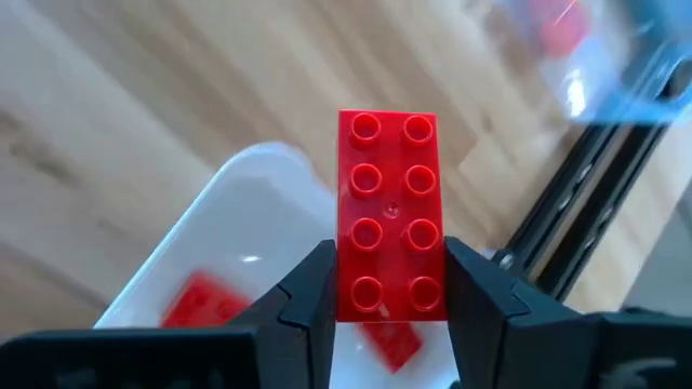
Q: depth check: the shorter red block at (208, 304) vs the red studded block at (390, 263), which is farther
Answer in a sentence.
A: That's the shorter red block.
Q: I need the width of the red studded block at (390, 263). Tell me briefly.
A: 2.9 cm
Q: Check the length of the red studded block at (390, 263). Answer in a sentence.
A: That's around 6.1 cm.
